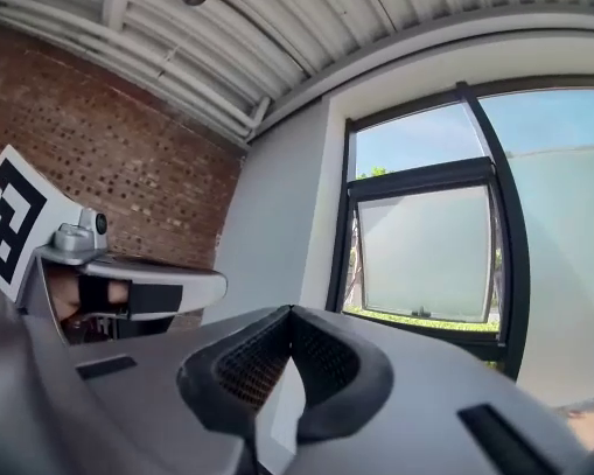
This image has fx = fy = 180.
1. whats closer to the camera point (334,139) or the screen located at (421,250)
The screen located at (421,250), it seems.
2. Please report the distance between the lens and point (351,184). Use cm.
It's 111.8 cm away.
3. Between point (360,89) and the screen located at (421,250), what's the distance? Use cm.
Looks like 118.3 cm.
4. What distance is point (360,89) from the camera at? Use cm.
Somewhere near 98.3 cm.
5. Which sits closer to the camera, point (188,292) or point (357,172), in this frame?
Point (188,292).
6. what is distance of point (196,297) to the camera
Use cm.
Its depth is about 11.7 cm.
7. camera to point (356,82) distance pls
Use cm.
Approximately 96.8 cm.
